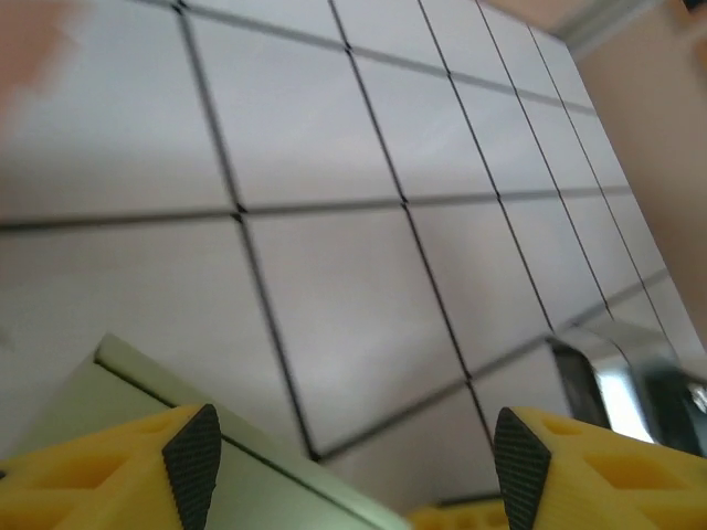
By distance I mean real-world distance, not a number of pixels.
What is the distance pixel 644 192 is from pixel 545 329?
37.0 centimetres

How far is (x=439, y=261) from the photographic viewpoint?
0.24m

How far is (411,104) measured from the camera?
0.28 meters

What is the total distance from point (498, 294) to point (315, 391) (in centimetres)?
14.6

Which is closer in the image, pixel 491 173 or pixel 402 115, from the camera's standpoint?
pixel 402 115

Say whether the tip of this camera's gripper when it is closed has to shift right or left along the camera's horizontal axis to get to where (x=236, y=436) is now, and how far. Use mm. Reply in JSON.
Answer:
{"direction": "left", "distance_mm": 38}

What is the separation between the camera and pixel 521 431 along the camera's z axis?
81 millimetres

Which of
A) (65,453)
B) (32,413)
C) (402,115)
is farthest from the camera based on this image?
(402,115)

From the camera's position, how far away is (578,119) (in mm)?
466

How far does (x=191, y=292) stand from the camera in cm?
15.4

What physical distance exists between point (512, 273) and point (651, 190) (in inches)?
14.82

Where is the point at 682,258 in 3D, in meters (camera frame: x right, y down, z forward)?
(0.397, -0.010, 0.519)

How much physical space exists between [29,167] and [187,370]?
8.1 cm

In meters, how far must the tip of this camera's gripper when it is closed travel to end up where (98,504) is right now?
0.05

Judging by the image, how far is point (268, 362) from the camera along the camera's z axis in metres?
0.16

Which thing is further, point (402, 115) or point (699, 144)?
point (699, 144)

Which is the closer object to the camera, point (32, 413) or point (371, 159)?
point (32, 413)

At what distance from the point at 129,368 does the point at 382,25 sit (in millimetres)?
261

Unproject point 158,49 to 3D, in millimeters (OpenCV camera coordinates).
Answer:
(-79, -90, 178)

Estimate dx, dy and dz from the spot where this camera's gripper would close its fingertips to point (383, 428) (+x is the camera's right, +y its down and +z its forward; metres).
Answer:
(0.012, 0.034, 0.090)

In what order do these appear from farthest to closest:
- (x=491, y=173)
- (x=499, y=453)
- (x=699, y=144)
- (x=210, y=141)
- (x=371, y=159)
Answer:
1. (x=699, y=144)
2. (x=491, y=173)
3. (x=371, y=159)
4. (x=210, y=141)
5. (x=499, y=453)

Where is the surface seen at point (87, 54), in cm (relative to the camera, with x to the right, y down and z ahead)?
(-9.7, -7.8, 15.9)

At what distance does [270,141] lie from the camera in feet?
0.65

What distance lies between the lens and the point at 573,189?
394 millimetres

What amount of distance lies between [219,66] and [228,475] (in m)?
0.17

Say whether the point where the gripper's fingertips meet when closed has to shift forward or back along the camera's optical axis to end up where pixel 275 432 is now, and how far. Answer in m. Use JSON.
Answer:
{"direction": "forward", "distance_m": 0.061}

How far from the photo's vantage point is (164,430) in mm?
79
